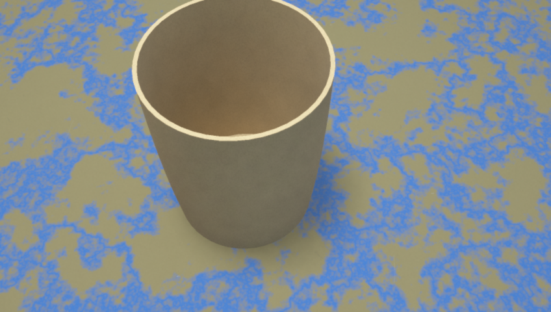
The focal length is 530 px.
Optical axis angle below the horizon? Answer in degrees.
56°.
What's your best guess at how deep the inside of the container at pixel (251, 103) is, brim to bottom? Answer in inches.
6 in.
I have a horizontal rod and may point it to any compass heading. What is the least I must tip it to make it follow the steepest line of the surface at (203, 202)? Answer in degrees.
88°.
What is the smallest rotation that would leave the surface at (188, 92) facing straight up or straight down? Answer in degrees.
88°.
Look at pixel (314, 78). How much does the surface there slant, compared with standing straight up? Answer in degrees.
1°.
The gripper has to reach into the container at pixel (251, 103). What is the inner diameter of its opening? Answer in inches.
5 in.
